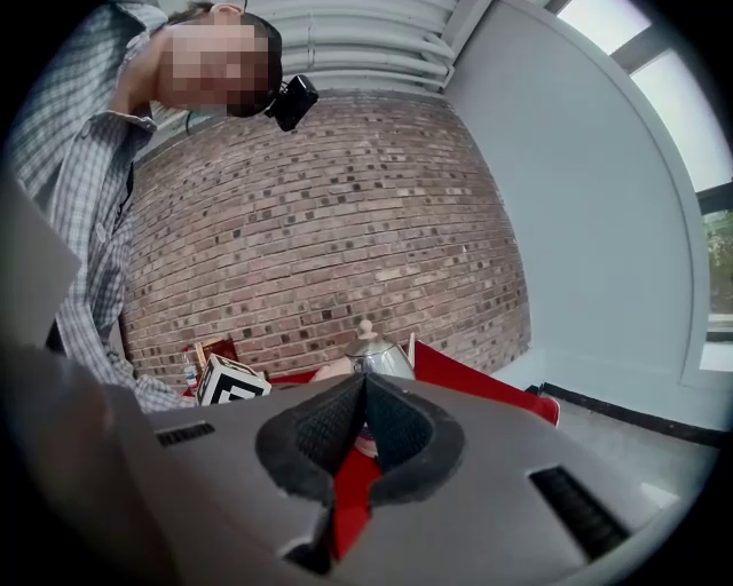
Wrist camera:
Q: Let me know the depth of the spot at pixel (325, 424).
(A) 63 millimeters
(B) 133 millimeters
A: (A)
Q: Let me know the depth of the spot at pixel (491, 303).
(A) 1546 millimeters
(B) 885 millimeters
A: (B)
Q: Let me know the depth of the spot at pixel (395, 246).
(A) 802 millimeters
(B) 376 millimeters
A: (A)
Q: Let me know the depth of the spot at pixel (286, 215).
(A) 1257 millimeters
(B) 418 millimeters
(C) 725 millimeters
A: (C)
Q: Let me know the depth of the spot at pixel (322, 277).
(A) 1338 millimeters
(B) 741 millimeters
A: (B)
Q: Let me know the depth of the spot at pixel (267, 251).
(A) 1225 millimeters
(B) 704 millimeters
A: (B)
Q: What is the true 3D distance from the spot at pixel (395, 246) to the spot at pixel (325, 424)?
(A) 556 millimeters
(B) 803 millimeters
(C) 386 millimeters
(D) 267 millimeters
A: (B)
Q: So how far away from us is the spot at pixel (365, 145) in this picture?
(A) 6676 millimeters
(B) 807 millimeters
(C) 3301 millimeters
(D) 1632 millimeters
A: (B)
